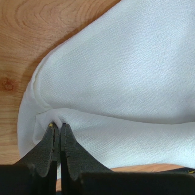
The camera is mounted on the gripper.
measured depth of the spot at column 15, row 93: 5.5 inches
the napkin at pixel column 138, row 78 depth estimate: 7.2 inches
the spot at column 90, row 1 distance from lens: 5.6 inches
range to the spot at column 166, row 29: 7.1 inches
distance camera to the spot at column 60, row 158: 3.3 inches
